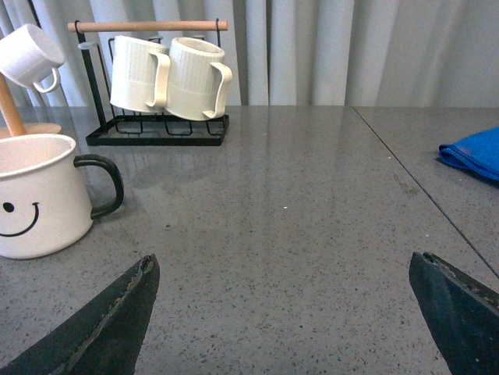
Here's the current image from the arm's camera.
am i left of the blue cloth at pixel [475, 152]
Yes
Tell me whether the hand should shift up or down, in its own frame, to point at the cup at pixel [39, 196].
Down
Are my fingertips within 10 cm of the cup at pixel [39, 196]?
No
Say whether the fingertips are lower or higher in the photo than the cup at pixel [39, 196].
Lower
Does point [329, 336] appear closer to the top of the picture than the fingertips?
No
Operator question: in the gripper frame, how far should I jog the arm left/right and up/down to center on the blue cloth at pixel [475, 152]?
28.6 cm to the right, then 8.7 cm down
